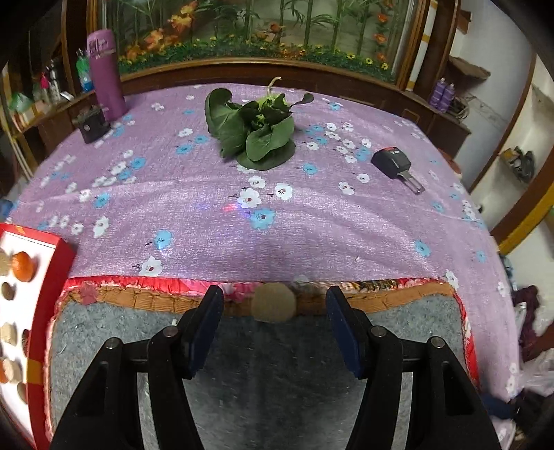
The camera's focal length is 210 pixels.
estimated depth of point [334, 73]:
843 mm
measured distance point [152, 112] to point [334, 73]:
959 mm
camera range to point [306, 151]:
265 mm
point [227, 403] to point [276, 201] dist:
174 mm
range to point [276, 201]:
203 mm
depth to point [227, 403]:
100 mm
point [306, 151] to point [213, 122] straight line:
127 mm
